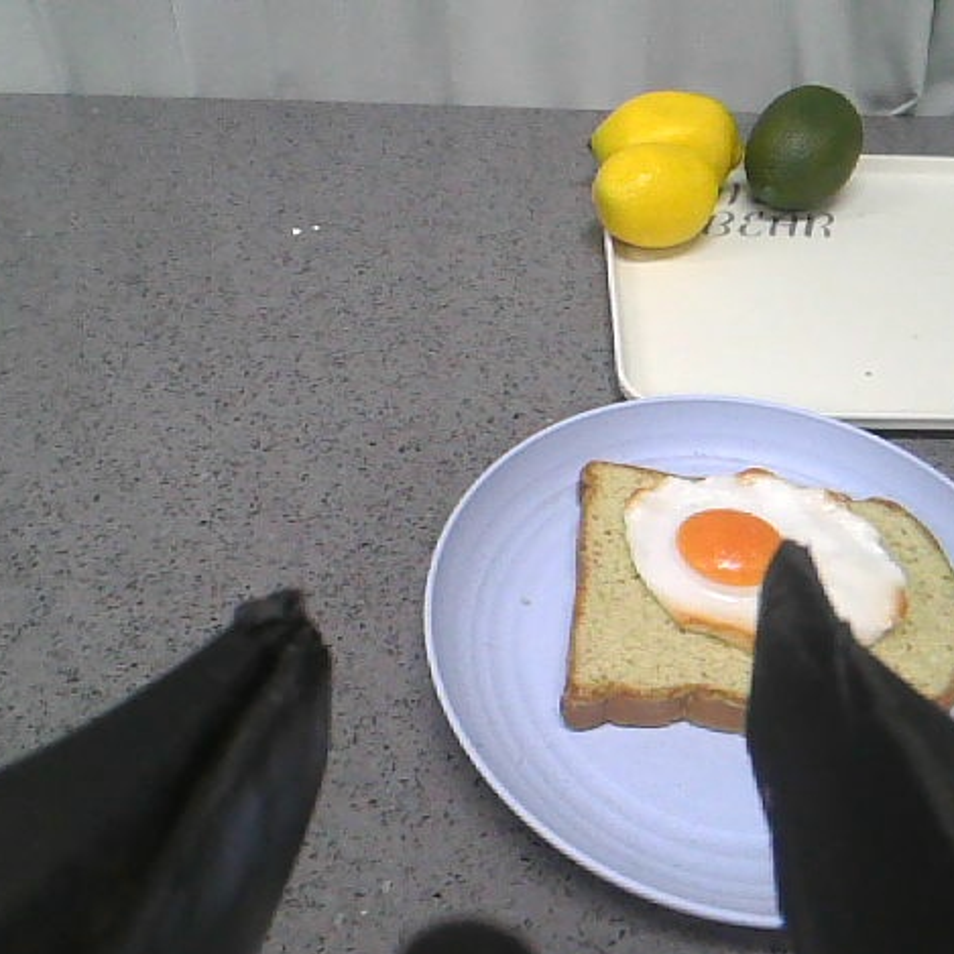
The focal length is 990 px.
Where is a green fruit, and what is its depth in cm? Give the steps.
Pixel: (806, 141)
Edges: (803, 86), (803, 208)
Apparent span = 208 − 86 = 122 px
True span ≈ 7.2 cm
Depth = focal length × true span ÷ apparent span = 990 × 7.2 ÷ 122 = 58.4 cm
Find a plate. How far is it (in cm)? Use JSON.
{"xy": [651, 808], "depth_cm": 32.1}
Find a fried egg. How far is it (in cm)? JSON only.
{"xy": [706, 538], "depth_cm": 36.5}
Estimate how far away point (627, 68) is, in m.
0.715
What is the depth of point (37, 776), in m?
0.074
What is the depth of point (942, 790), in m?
0.077
